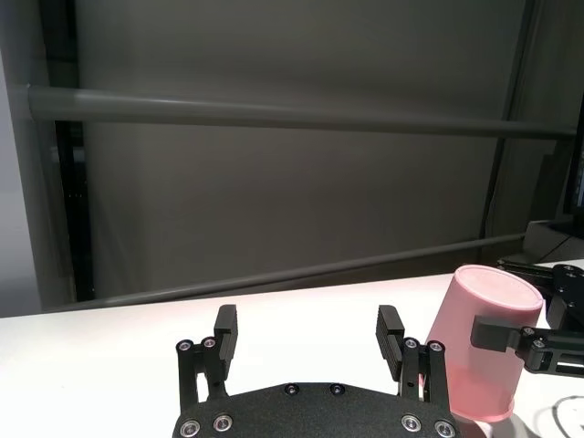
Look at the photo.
From the viewpoint of this photo, pixel [139, 215] is 31.5 inches away.
From the viewpoint of this photo, pixel [137, 320] is 15.3 inches away.
From the viewpoint of this photo, pixel [515, 184] is 52.9 inches away.
